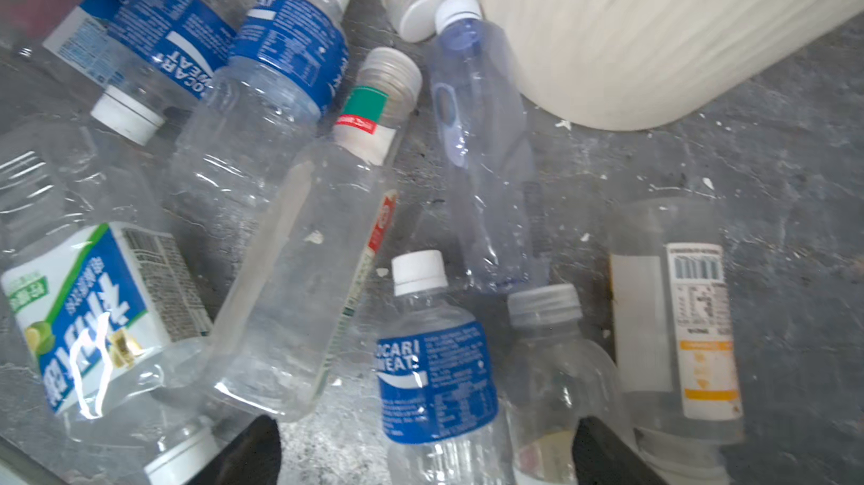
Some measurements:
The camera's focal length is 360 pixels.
Question: How far does the Pocari Sweat bottle @ (435, 383) lie from the point of view of this shot? Tell me briefly.
Answer: Looks like 17.1 cm.

Question: Where is the Pocari Sweat bottle @ (435, 383) left-right relative to the gripper fingers, and how far? Tell me briefly.
Answer: Estimate: 0.5 cm right.

